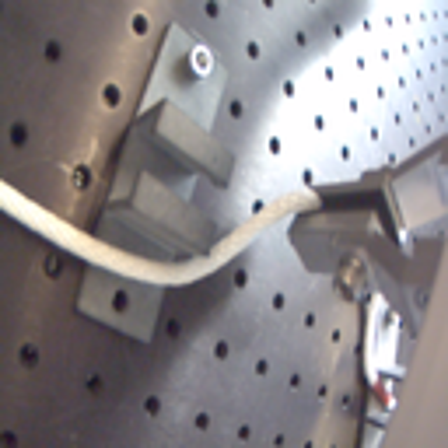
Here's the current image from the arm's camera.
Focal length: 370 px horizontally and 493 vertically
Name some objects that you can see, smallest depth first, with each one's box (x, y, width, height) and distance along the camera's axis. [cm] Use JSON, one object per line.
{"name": "gray metal bracket", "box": [77, 24, 157, 319], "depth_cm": 10.1}
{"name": "silver screw", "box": [74, 164, 17, 25], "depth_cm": 12.4}
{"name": "silver screw", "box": [189, 46, 25, 34], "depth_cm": 13.5}

